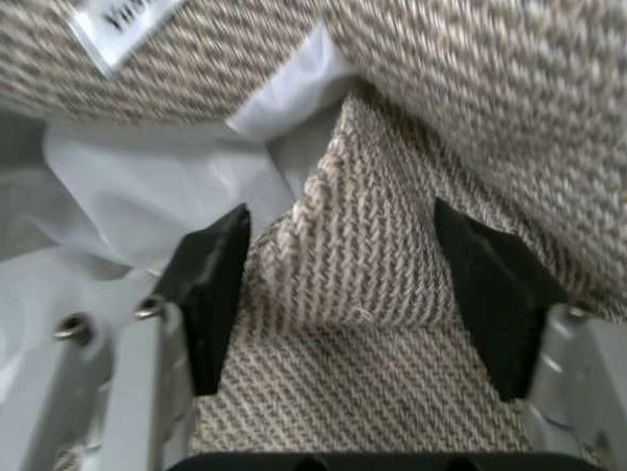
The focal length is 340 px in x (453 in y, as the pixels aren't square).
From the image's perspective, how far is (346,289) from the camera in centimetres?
12.8

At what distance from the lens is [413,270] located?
13.1 centimetres

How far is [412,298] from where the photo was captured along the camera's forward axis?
132mm

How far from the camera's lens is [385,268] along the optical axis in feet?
0.421

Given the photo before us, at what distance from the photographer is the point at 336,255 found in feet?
0.409

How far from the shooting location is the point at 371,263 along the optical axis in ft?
0.417
